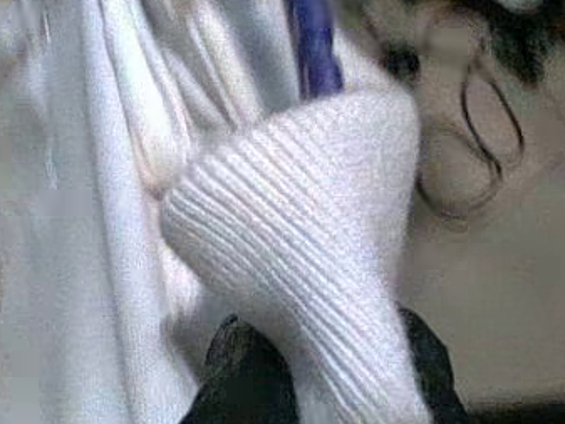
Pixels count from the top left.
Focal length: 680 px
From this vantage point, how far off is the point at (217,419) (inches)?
2.4 in
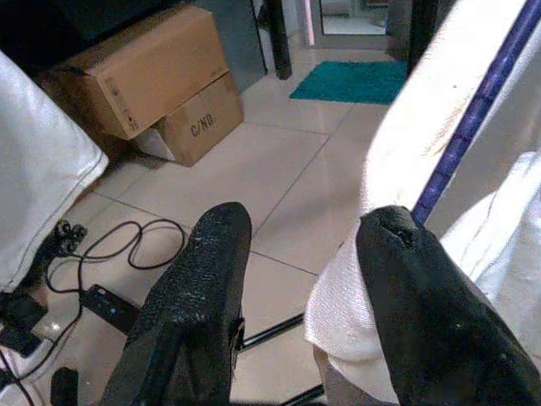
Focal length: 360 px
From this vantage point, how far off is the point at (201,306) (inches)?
2.4 in
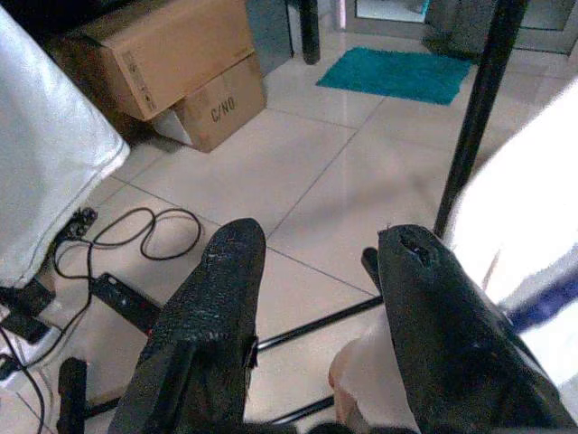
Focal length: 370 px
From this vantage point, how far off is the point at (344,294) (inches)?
32.5 in
